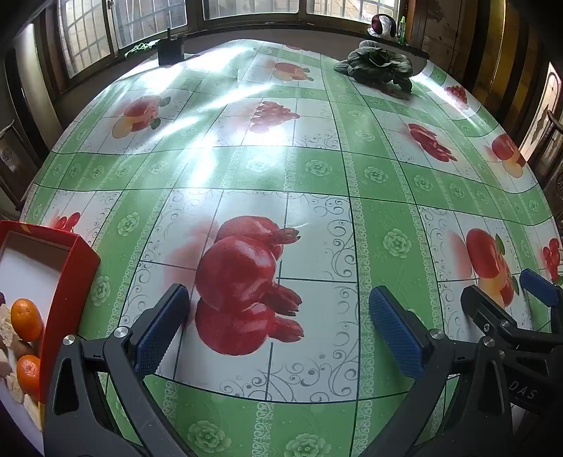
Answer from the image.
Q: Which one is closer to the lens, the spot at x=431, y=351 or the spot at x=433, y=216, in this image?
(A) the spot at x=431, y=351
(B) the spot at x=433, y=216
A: A
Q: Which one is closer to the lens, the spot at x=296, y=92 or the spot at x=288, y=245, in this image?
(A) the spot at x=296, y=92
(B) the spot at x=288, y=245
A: B
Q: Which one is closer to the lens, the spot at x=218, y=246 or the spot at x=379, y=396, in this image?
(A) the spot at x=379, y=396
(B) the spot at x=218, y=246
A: A
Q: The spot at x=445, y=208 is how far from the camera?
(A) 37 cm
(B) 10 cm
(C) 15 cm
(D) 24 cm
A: C
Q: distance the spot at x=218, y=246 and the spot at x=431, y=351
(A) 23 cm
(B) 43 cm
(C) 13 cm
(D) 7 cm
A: C
